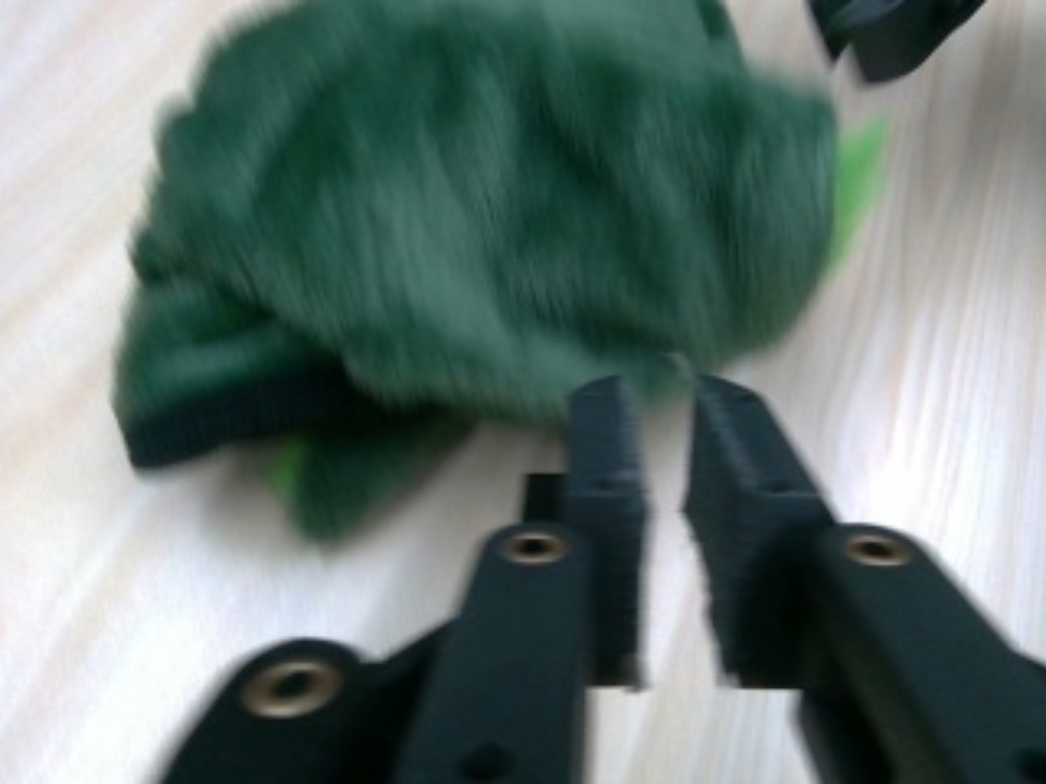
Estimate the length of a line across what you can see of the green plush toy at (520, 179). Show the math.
True size: about 14.2 cm
Edges: (121, 351), (764, 75)
Size in pixels = sqrt((764 - 121)^2 + (351 - 75)^2) = 700 px
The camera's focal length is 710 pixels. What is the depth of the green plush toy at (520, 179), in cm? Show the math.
Distance = focal length * true size / size in pixels = 710 * 14.2 / 700 = 14.4 cm
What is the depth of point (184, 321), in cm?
14.3
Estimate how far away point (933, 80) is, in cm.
26.4
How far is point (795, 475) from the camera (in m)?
0.082
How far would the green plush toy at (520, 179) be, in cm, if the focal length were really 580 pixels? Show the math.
Distance = focal length * true size / size in pixels = 580 * 14.2 / 700 = 11.8 cm
